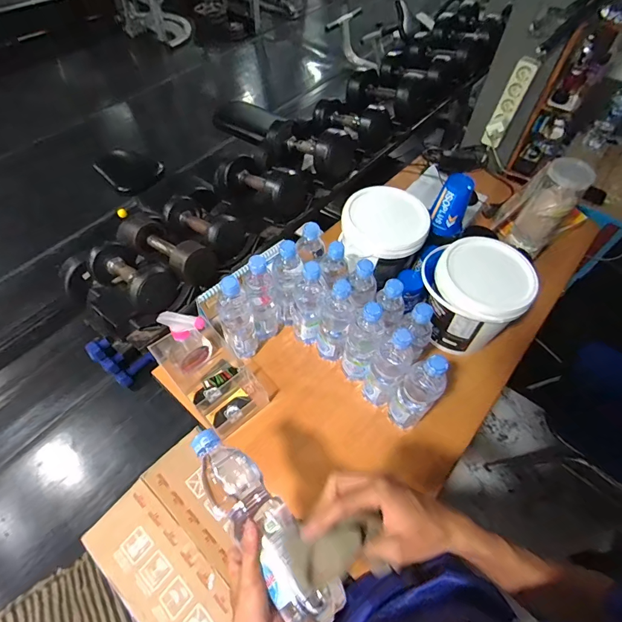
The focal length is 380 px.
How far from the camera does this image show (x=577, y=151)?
1.93 m

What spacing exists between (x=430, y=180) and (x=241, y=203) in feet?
2.21

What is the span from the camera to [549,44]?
1.12 meters

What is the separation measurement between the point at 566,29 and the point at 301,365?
1.26m

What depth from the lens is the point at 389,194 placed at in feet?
2.91

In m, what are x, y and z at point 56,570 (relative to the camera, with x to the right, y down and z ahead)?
(-0.882, 0.901, 1.306)

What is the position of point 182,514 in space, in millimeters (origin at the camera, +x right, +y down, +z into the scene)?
(-243, 385, 713)

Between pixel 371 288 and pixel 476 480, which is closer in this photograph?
pixel 371 288

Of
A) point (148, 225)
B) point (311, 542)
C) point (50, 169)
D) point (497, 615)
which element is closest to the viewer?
point (311, 542)

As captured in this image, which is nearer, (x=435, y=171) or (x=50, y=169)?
(x=435, y=171)

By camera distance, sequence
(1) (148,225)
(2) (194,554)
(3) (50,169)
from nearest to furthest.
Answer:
(2) (194,554), (1) (148,225), (3) (50,169)

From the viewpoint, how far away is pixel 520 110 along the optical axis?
1.30 meters

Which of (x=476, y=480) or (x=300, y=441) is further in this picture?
(x=476, y=480)

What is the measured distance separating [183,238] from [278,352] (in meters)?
0.38

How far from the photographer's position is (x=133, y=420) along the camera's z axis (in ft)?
5.31

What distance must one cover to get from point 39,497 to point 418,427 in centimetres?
151.1

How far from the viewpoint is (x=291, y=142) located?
121.8 cm

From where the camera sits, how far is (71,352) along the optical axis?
1.80 m

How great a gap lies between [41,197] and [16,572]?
201.4 cm

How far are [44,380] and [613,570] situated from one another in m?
2.39

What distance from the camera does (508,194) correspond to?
1.38m

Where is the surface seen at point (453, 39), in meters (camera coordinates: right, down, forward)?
(0.725, -1.378, 1.913)

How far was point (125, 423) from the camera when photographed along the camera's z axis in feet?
5.30
